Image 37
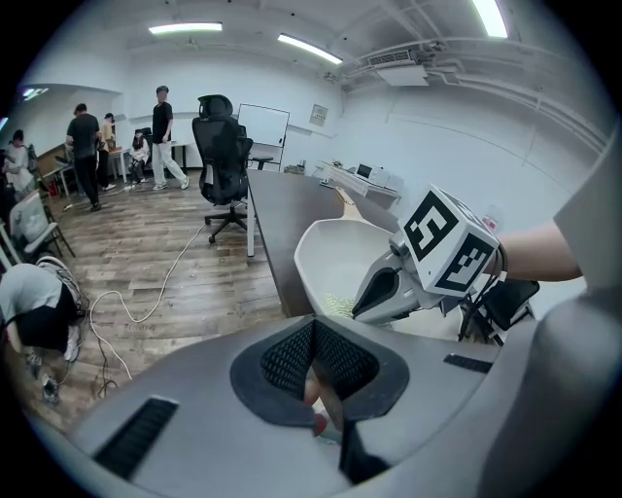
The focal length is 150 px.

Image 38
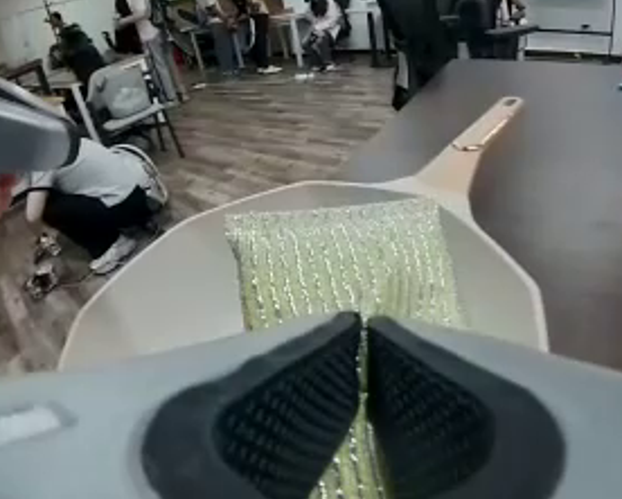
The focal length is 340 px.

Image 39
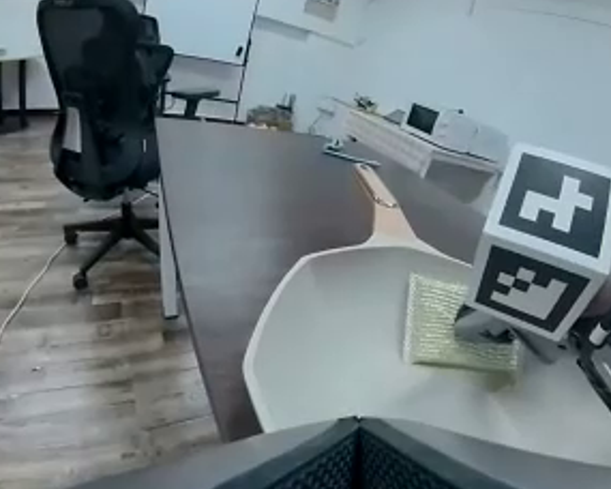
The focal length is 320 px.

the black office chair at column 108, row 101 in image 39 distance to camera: 1.05 metres
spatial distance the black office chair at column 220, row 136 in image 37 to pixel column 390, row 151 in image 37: 3.15 metres
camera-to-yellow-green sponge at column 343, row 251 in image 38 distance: 0.13 metres
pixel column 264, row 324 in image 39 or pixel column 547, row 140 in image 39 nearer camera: pixel column 264, row 324 in image 39
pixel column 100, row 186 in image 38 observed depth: 1.56 metres
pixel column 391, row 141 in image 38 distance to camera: 0.57 metres
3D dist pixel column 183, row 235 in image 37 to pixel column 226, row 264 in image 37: 0.70 metres
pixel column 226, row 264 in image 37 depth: 1.20 metres
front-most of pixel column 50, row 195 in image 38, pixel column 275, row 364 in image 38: pixel column 275, row 364 in image 38
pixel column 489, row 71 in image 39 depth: 2.62 metres
